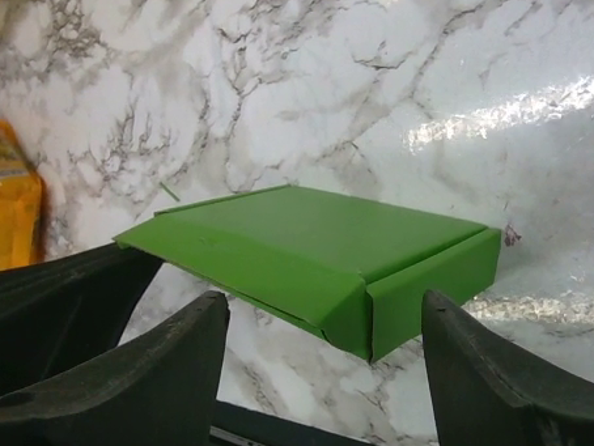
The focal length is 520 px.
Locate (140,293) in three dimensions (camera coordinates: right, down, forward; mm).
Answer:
(-71, 32, 240)

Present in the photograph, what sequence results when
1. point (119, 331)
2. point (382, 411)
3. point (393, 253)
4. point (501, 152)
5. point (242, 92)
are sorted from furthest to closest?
point (242, 92)
point (382, 411)
point (119, 331)
point (501, 152)
point (393, 253)

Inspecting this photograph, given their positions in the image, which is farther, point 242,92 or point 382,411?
point 242,92

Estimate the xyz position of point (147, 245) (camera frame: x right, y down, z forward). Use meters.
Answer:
(-0.061, 0.009, 0.215)

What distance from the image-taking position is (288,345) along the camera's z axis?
1.025 ft

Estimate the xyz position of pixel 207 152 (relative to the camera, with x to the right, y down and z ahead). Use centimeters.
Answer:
(-5.8, -4.6, 34.6)

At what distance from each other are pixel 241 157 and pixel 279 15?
0.086 metres

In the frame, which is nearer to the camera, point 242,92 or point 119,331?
point 119,331

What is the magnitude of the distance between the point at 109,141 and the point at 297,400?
0.906ft

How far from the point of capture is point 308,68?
0.268 m

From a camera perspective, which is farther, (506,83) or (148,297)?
(148,297)

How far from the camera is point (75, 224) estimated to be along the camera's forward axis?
21.30 inches

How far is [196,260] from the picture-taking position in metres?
0.190

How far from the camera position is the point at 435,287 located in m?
0.170

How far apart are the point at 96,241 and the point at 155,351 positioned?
43.8 cm

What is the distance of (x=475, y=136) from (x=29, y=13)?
514mm

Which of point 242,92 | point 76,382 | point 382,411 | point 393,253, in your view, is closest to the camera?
point 76,382

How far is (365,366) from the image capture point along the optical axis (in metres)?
0.267

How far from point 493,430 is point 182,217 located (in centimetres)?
17.9

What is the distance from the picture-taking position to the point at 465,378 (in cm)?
9.2

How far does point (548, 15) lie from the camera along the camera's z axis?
0.176 metres

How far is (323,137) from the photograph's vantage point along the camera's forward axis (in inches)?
10.49

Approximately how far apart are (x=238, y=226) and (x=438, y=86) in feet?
0.334
